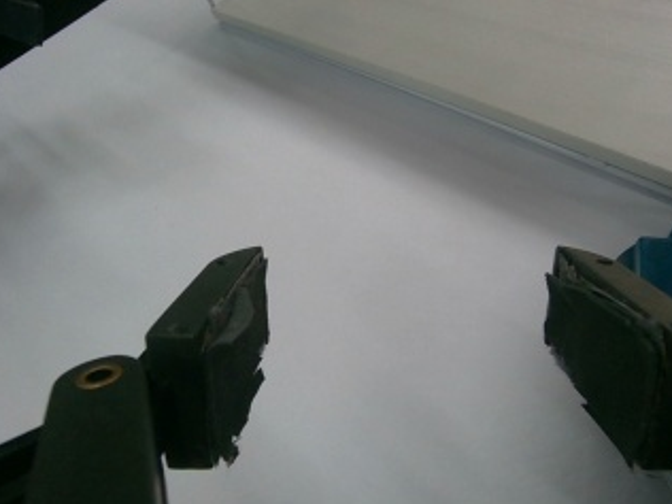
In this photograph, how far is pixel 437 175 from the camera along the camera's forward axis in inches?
9.89

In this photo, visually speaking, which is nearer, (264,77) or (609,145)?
(609,145)

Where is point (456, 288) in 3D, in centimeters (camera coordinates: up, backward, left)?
(-1.7, -21.3, -5.6)

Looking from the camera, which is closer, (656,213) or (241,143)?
(656,213)

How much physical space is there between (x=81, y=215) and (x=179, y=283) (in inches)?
4.20

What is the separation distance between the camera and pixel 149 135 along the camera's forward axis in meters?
0.346

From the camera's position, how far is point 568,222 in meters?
0.213

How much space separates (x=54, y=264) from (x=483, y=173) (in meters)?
0.265

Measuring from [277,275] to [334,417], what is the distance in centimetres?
8.2

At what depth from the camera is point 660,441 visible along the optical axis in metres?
0.067

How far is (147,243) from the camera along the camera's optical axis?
287 mm

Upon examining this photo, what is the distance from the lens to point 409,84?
0.924 feet

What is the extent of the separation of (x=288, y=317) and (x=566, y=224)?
0.142 meters

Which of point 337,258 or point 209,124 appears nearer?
point 337,258

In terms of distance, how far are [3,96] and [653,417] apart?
53.6 cm

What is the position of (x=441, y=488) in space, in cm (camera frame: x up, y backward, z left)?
(-8.9, -17.2, -4.0)

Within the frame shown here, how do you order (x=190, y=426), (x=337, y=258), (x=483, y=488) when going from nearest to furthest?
1. (x=190, y=426)
2. (x=483, y=488)
3. (x=337, y=258)

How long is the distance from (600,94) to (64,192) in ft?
1.133

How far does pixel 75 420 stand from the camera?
0.060 m

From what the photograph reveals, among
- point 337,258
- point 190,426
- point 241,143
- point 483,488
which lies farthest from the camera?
point 241,143

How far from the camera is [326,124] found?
300 millimetres

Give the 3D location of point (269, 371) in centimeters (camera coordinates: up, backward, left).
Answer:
(-5.6, -21.8, 3.1)

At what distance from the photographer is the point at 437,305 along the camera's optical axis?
8.31 inches
